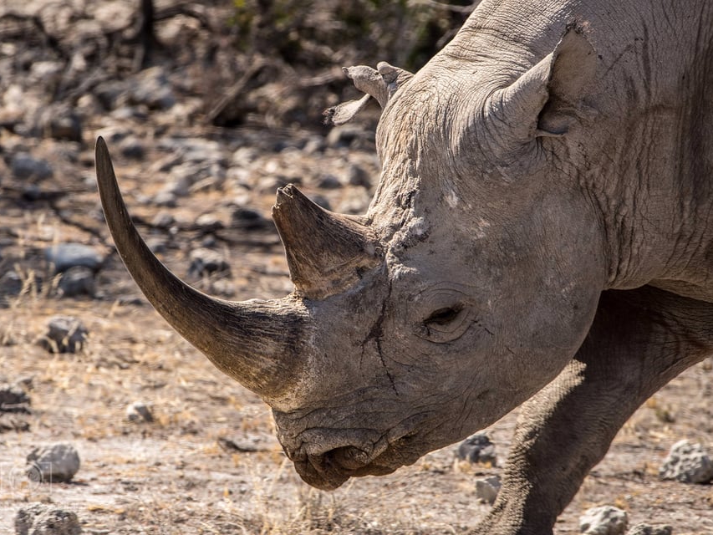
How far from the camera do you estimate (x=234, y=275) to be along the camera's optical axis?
16546 mm

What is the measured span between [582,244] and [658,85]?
55cm

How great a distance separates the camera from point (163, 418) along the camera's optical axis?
11.6 m

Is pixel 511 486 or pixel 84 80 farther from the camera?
pixel 84 80

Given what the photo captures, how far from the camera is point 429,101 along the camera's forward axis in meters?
7.57

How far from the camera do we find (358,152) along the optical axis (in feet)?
75.2

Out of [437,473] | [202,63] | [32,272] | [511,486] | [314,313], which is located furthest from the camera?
[202,63]

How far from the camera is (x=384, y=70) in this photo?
804 cm

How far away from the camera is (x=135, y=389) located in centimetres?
1252

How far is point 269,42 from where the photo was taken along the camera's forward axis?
26.2m

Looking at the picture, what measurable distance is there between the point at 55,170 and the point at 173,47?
8.21m

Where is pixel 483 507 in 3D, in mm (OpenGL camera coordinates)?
(528, -998, -10102)

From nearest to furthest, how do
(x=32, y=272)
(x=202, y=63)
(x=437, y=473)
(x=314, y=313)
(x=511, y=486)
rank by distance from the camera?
(x=314, y=313) → (x=511, y=486) → (x=437, y=473) → (x=32, y=272) → (x=202, y=63)

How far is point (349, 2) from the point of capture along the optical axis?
1019 inches

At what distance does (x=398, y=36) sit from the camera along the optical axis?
2322 centimetres

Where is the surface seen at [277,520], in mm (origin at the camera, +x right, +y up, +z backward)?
(-284, -914, -8789)

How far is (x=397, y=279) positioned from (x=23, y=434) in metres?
4.35

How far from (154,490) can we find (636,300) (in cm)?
215

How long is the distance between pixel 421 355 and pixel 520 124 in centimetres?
74

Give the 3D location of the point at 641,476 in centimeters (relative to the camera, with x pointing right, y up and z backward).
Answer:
(131, -96, -1115)

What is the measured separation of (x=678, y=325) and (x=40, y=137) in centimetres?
1498

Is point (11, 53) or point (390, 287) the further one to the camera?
point (11, 53)

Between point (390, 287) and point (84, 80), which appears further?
point (84, 80)
